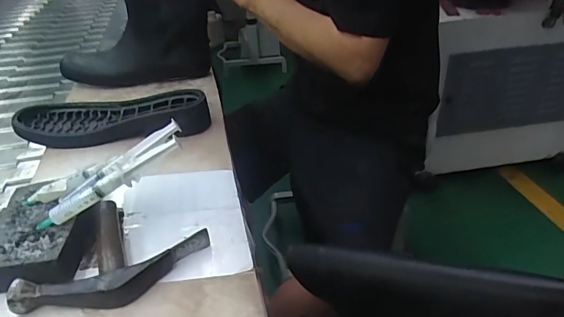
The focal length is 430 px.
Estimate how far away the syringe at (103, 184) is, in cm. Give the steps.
Edge pixels: (36, 229), (179, 143)
True size ≈ 16.0 cm
Size in the image = √((179 - 36)² + (229 - 143)²) = 167 px
Depth = focal length · true size / size in the image = 430 · 16.0 / 167 = 41.2 cm
